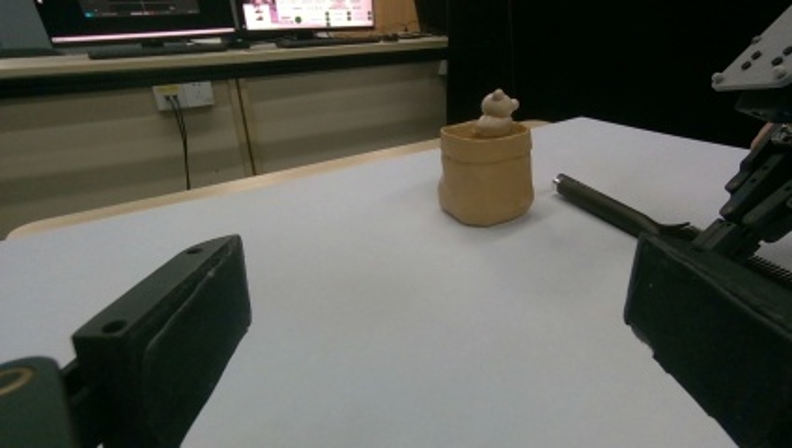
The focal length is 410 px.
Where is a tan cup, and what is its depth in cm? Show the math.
Pixel: (484, 189)
Edges: (443, 173), (531, 173)
Size in pixels = 531 - 443 = 88 px
Actual size ~ 7.4 cm
Depth = focal length * actual size / size in pixels = 410 * 7.4 / 88 = 34.5 cm
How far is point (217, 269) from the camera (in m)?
0.076
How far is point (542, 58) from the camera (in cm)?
121.3
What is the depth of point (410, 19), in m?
1.941
